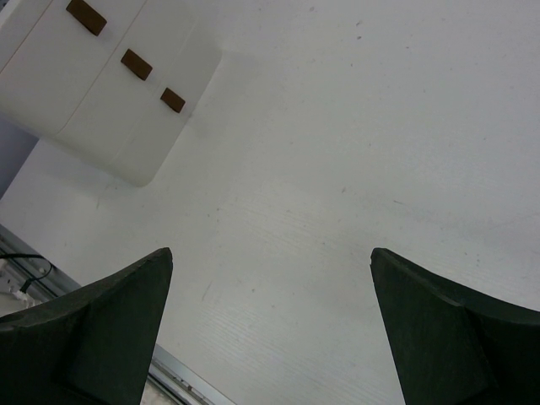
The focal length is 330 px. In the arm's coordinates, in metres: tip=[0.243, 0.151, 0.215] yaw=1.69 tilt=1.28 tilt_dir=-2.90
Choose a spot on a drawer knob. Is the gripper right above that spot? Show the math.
Drawer knob: pixel (136, 63)
Going straight down, the gripper lands at: (352, 308)
Error right in the image ≈ -0.222 m
Error up in the image ≈ 0.298 m
Image right, in the arm's axes = (cos(yaw), sin(yaw)) = (cos(1.69), sin(1.69)) = (-0.119, 0.993)
Image up, in the arm's axes = (-sin(yaw), cos(yaw)) = (-0.993, -0.119)
Move = error right × image right + error up × image up = -0.222 × (-0.119, 0.993) + 0.298 × (-0.993, -0.119) = (-0.269, -0.256) m
New position = tip + move = (0.243, 0.151) + (-0.269, -0.256) = (-0.026, -0.105) m
Length of the move = √((-0.269)² + (-0.256)²) = 0.371 m
Lined up (within 0.02 m)? 0.371 ≥ 0.02, so no
